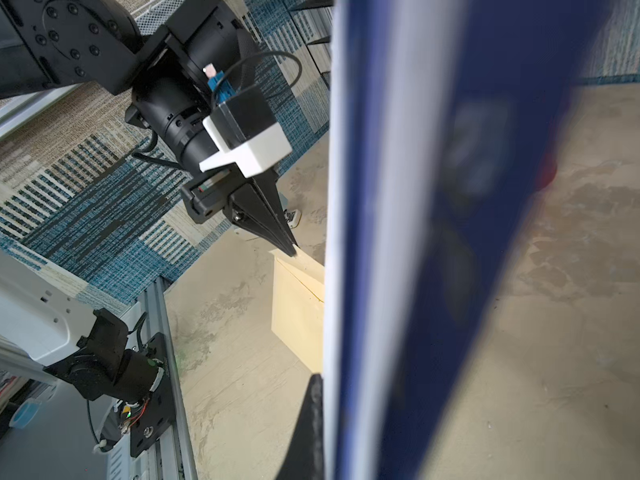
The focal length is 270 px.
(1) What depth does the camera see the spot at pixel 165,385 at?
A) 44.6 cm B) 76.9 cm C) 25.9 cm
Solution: A
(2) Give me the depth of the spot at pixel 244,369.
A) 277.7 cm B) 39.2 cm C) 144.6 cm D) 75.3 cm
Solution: B
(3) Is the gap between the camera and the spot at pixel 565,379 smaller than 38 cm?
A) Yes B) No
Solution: A
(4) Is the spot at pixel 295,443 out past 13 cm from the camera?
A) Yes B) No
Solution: B
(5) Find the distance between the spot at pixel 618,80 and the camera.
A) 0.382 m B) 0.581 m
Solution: A
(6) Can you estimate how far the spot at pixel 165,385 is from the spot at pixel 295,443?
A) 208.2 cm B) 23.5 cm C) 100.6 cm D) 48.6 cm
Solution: D
